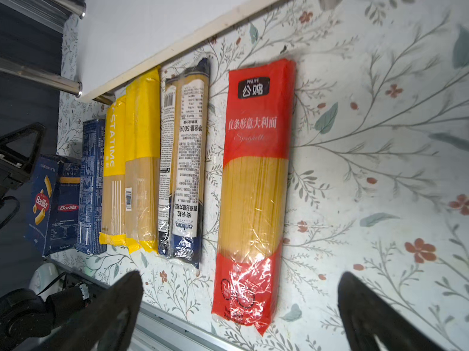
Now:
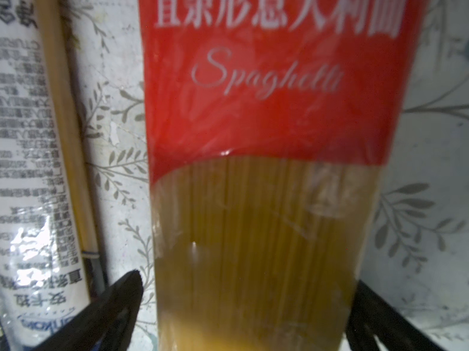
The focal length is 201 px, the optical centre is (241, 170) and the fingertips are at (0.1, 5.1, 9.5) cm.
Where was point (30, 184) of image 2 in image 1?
[191, 172]
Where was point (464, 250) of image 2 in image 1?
[332, 197]
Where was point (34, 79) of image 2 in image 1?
[198, 143]
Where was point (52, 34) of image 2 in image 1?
[204, 131]
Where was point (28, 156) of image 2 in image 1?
[192, 164]
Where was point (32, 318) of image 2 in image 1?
[180, 221]
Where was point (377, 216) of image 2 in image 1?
[298, 184]
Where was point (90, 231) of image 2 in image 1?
[202, 193]
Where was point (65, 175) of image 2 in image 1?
[199, 171]
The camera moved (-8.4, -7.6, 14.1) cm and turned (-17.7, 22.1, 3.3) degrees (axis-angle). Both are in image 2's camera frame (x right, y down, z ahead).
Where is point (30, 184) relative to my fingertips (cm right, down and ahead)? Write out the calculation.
In image 1: (191, 172)
Lens distortion: small
Without the rotation = (191, 172) rotated by (17.7, -22.1, -3.3) degrees = (87, 107)
Disparity in y = 107 − 184 = -77 px
Pixels from centre = 107 − 170 = -63 px
Depth = (focal length × move down − pixels from centre × move ahead) / disparity = (201 × (-7.6) − (-63) × 14.1) / (-77) = (-1527.6 − (-888.3)) / (-77) = -639.3 / (-77) = 8.3 cm
Right of the camera = (x − centre x) × depth / focal length = (30 − 241) × 8.3 / 201 = -8.7 cm
Down from the camera = (y − centre y) × depth / focal length = (184 − 170) × 8.3 / 201 = 0.6 cm
Offset = (right, down, depth) − fingertips = (-8.7, 0.6, 8.3) − (0.1, 5.1, 9.5) = (-8.8, -4.5, -1.2) cm
Between the fingers? no
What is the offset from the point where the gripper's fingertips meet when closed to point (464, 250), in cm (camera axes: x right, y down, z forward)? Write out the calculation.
In image 1: (332, 197)
Lens distortion: small
Without the rotation = (332, 197) rotated by (17.7, -22.1, -3.3) degrees = (248, 131)
Disparity in x = 248 − 464 = -216 px
Pixels from centre = 248 − 241 = 7 px
Depth = (focal length × move right − pixels from centre × move ahead) / disparity = (201 × (-8.4) − 7 × 14.1) / (-216) = (-1688.4 − 98.7) / (-216) = -1787.1 / (-216) = 8.3 cm
Right of the camera ≈ 9.3 cm
Down from the camera ≈ 3.1 cm
Offset = (right, down, depth) − fingertips = (9.3, 3.1, 8.3) − (0.1, 5.1, 9.5) = (9.2, -2.0, -1.2) cm
Between the fingers? no
